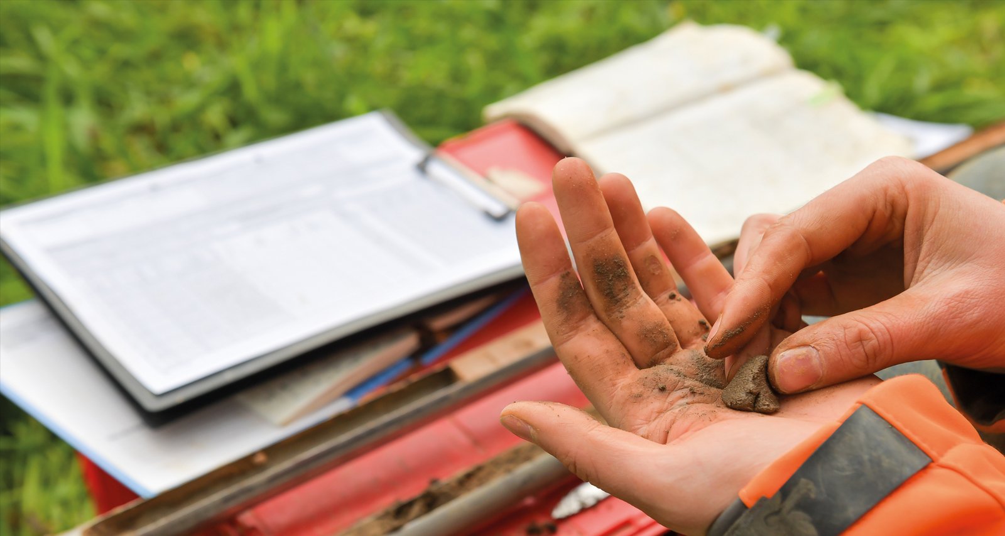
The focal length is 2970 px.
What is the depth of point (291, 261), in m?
1.553
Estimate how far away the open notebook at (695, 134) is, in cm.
171.0
